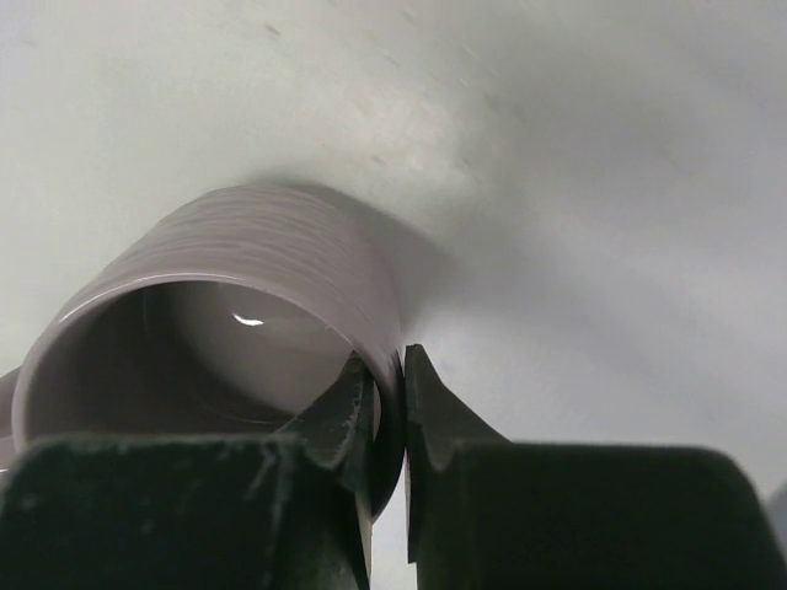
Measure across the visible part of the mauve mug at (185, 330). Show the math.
True size ≈ 7.8 cm
Edges: (57, 313), (399, 359)
Size in the image = √((399 - 57)² + (359 - 313)²) = 345 px
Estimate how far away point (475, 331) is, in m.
0.20
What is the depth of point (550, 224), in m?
0.18
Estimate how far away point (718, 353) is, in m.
0.18
